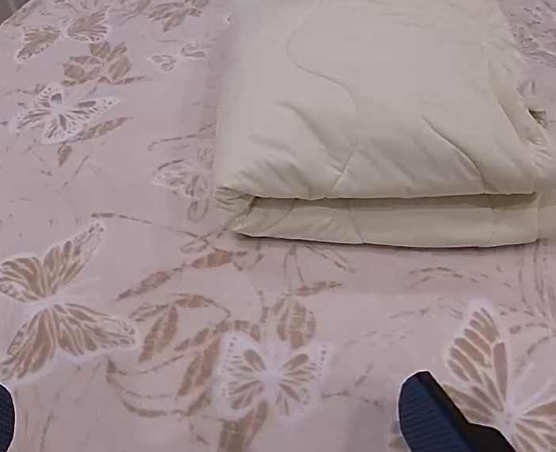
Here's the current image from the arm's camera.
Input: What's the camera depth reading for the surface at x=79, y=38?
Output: 572 mm
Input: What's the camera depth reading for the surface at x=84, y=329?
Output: 294 mm
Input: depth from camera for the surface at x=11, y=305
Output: 302 mm
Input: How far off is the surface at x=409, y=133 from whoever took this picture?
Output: 288 mm
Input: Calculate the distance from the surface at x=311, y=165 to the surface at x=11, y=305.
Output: 227 mm
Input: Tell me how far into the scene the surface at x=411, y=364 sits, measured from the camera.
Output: 280 mm
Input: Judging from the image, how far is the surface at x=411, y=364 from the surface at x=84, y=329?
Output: 209 mm
